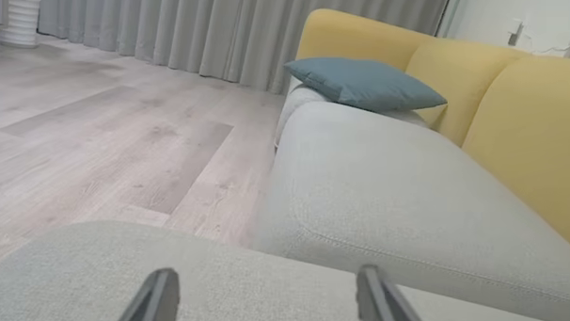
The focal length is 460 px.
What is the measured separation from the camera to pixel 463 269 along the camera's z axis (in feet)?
2.098

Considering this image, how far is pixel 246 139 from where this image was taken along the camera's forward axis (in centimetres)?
227.4

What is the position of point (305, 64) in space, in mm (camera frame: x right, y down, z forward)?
(78, -379, 1951)

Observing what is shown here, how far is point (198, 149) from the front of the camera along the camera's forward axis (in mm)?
1948

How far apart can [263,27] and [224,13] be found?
12.34 inches

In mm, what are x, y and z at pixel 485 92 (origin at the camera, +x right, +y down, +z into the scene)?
(692, -229, 1682)

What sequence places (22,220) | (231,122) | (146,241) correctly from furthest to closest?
(231,122) → (22,220) → (146,241)

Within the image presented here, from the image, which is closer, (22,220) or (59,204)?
(22,220)

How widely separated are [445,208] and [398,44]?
2217 millimetres

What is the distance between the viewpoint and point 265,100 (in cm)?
337.1

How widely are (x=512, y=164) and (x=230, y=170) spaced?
0.986 metres

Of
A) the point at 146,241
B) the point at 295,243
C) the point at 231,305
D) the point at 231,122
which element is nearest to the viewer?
the point at 231,305

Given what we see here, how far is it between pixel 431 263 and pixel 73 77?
254.5cm

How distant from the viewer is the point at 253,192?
1.637 metres

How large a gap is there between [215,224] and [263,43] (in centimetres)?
266.9

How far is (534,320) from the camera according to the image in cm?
46.7

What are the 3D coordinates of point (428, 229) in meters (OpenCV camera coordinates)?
(0.216, 0.104, 0.697)

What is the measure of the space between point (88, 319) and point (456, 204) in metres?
0.666

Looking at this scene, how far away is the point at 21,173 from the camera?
52.23 inches

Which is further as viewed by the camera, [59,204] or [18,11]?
[18,11]

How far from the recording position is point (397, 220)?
698 millimetres

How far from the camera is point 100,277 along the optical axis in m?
0.362

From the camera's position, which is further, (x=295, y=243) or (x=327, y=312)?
(x=295, y=243)
